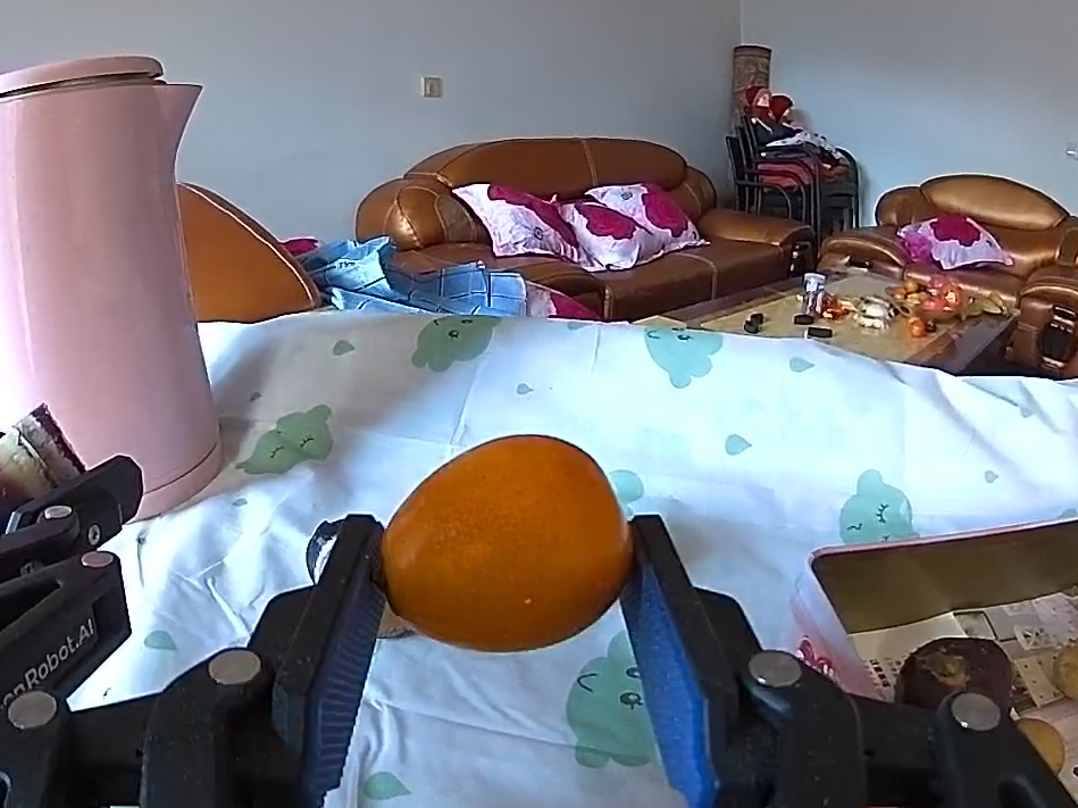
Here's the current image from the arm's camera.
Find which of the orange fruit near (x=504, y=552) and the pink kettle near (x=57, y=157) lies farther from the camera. The farther one is the pink kettle.
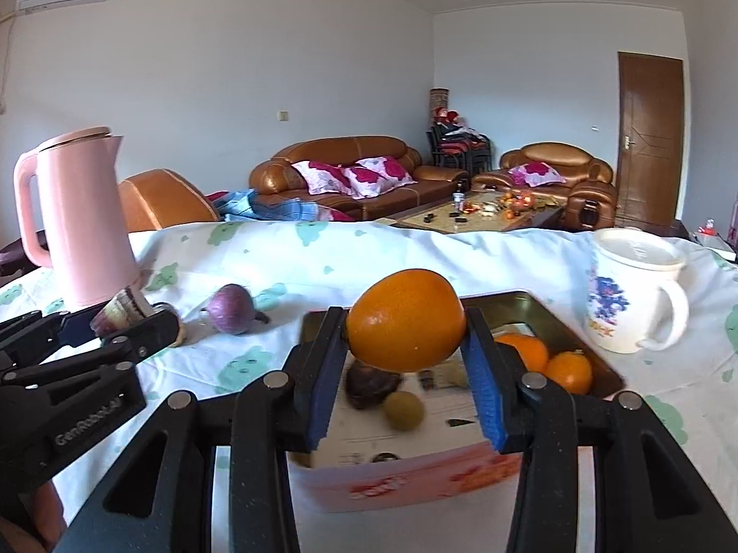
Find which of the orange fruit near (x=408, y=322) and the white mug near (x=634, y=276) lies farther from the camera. The farther one is the white mug.
